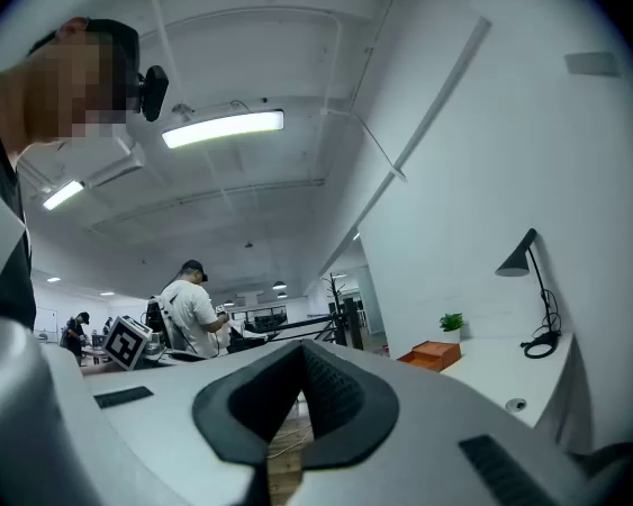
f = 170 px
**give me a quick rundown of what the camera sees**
A wide-angle view of a bright white indoor workspace, with dark gripper jaws in the foreground. A person with a blurred face is close by at the upper left, and others wearing caps are working further back. On the right, a white surface against the wall holds a black desk lamp, a small potted plant and an orange-brown box.

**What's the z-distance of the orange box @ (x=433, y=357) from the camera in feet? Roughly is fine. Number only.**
2

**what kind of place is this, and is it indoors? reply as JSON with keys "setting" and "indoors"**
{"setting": "open workspace with white walls and ceiling lights", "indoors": true}

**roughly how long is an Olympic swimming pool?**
An Olympic swimming pool is 50 metres long.

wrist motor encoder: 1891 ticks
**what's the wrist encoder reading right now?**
1891 ticks

